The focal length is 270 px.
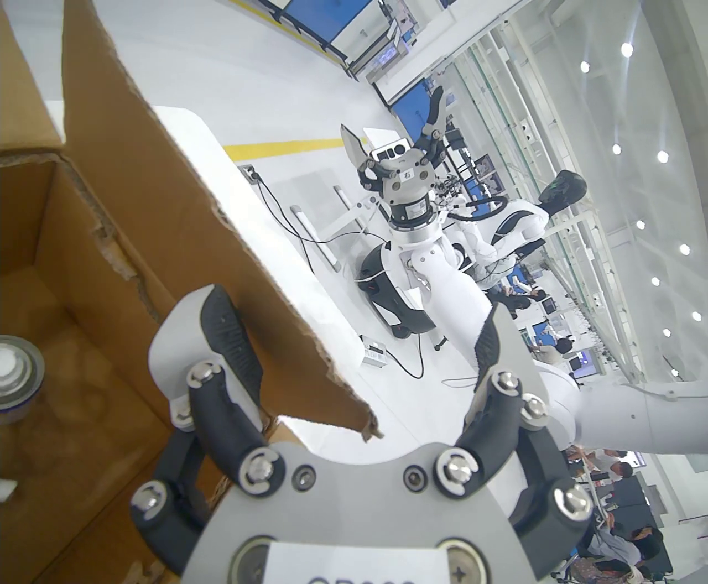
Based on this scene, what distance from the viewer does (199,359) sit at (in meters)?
0.082

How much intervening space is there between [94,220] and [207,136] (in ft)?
1.405

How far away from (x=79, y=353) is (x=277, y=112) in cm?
240.0

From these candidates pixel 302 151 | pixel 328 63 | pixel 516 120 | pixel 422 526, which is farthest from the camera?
pixel 516 120

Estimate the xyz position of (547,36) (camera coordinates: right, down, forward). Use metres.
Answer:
(3.187, -4.348, 4.016)

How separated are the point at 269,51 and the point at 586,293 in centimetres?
668.8

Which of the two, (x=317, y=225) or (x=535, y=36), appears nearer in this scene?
(x=317, y=225)

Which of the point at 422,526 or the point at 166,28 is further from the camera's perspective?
the point at 166,28

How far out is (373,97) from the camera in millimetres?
4862

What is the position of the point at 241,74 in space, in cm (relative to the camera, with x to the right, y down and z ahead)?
(-87.6, -159.9, 185.5)

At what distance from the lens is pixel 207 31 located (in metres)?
1.711

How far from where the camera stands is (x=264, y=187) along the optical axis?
156.6cm

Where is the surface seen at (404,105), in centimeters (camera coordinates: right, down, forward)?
(88.5, -372.9, 515.6)

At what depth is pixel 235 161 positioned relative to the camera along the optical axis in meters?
1.472

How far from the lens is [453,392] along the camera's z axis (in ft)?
7.972

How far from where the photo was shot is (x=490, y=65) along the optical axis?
4565mm

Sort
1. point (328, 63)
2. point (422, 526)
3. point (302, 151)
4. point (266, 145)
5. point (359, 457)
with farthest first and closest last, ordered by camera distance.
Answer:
point (328, 63)
point (302, 151)
point (266, 145)
point (359, 457)
point (422, 526)

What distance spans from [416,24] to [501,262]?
5.037m

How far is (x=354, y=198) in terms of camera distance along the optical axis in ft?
8.271

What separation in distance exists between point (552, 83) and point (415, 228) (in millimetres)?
6261

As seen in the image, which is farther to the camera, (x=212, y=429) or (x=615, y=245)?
(x=615, y=245)

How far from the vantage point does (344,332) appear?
571 millimetres

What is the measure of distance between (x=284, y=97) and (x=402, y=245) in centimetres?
258.5
